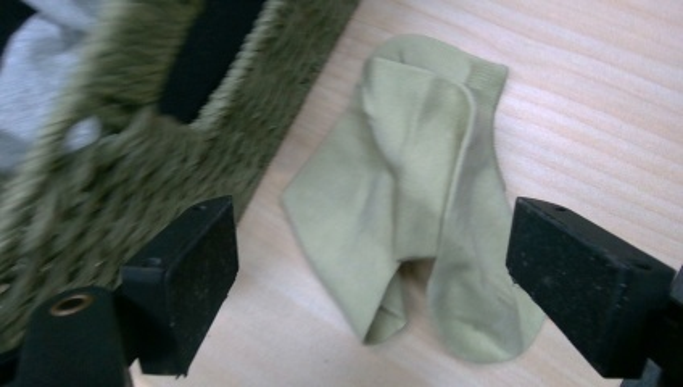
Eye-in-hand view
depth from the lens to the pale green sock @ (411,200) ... 169 mm
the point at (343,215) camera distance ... 187 mm
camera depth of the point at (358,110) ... 189 mm
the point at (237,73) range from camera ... 128 mm
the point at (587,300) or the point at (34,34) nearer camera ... the point at (587,300)
